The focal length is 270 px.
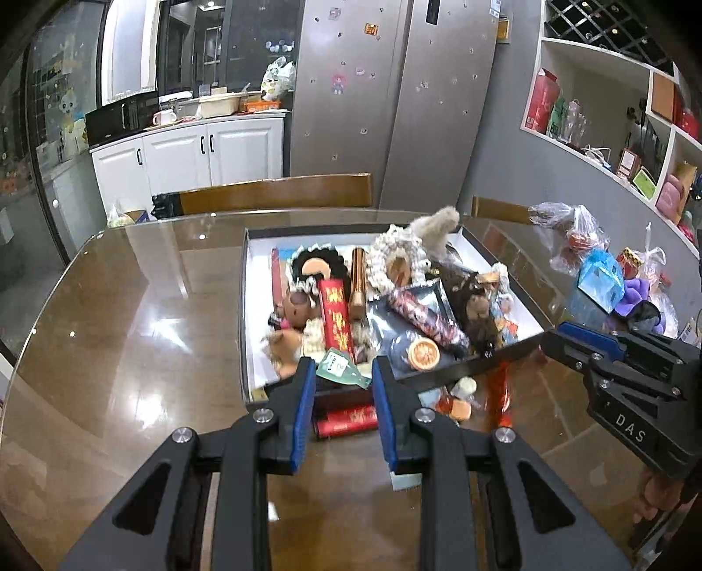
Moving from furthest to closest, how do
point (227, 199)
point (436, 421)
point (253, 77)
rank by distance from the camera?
point (253, 77), point (227, 199), point (436, 421)

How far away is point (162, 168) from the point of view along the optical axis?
4.044ft

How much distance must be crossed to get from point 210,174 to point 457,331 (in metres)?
1.641

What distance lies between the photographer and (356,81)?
2.797ft

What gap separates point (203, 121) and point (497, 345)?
165.1 centimetres

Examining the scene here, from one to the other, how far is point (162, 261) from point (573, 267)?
0.783 metres

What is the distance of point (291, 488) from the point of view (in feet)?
0.500

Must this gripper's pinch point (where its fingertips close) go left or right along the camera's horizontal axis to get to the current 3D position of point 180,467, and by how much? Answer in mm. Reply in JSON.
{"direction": "left", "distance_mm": 41}

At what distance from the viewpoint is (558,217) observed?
59.1 cm

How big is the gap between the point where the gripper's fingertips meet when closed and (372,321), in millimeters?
86

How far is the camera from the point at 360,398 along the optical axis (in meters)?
0.182

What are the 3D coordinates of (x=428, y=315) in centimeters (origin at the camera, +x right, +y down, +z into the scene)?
(6.5, 1.6, 20.1)

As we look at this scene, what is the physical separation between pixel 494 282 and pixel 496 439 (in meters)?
0.244

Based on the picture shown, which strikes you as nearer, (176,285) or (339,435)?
(339,435)

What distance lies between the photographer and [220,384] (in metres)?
0.205

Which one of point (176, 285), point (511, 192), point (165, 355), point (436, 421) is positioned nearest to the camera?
point (436, 421)

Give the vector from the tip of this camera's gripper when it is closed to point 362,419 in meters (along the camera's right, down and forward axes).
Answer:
(0.014, 0.058, 0.055)

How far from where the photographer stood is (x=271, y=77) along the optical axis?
45.53 inches

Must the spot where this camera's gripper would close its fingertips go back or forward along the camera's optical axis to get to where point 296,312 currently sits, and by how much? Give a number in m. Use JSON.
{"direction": "forward", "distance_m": 0.072}

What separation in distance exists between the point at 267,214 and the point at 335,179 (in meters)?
0.178

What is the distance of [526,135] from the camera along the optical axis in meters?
0.829

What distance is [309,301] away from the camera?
0.686ft

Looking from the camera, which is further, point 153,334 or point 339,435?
point 153,334

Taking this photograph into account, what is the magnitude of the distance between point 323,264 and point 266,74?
64.06 inches

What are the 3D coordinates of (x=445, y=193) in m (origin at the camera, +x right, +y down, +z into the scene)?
(0.545, -0.538, 1.299)

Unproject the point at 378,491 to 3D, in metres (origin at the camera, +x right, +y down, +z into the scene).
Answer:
(0.025, 0.143, 0.157)
